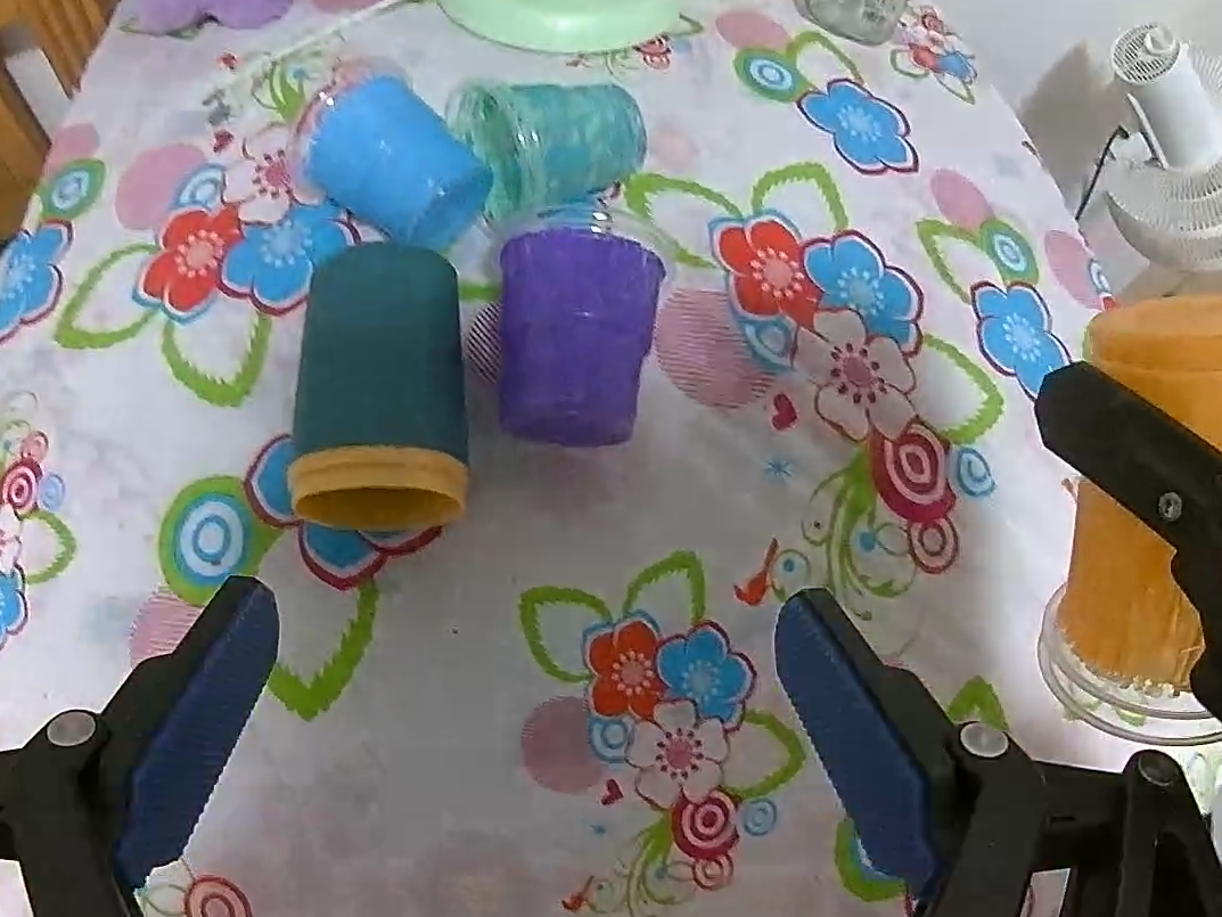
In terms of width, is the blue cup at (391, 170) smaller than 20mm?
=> No
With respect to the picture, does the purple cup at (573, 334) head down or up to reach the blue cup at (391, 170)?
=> Up
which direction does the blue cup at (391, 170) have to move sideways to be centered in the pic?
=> Right
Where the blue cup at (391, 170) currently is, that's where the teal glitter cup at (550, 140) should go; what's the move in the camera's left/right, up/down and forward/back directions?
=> Left 71mm, down 13mm, forward 1mm
